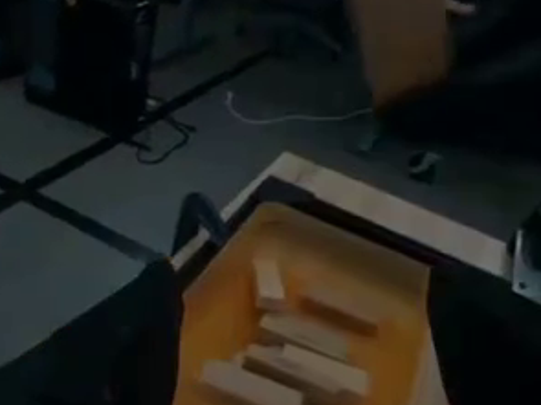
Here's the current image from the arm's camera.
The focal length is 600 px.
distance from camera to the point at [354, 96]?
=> Maybe 129.2 in.
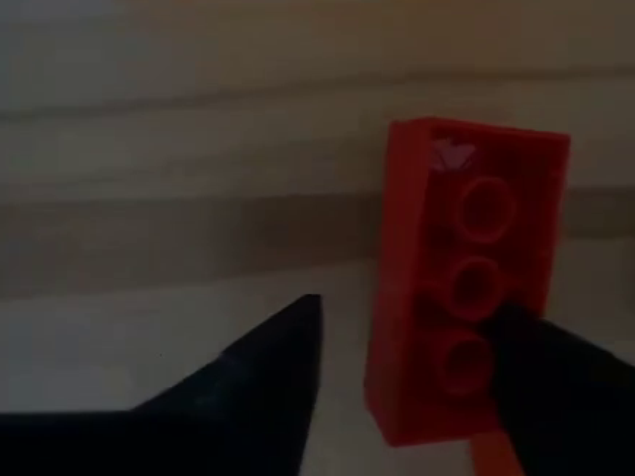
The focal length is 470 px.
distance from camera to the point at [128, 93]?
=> Maybe 4.9 in.
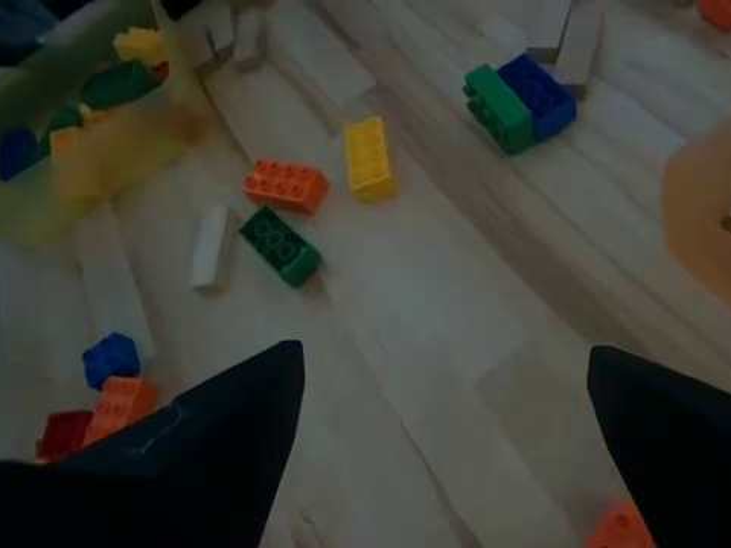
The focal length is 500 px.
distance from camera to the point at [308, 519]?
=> Maybe 11.6 in.
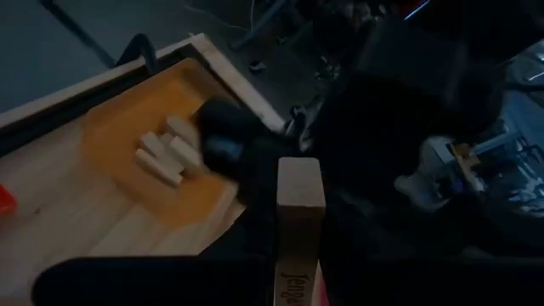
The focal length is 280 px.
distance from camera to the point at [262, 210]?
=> Maybe 3.3 in.
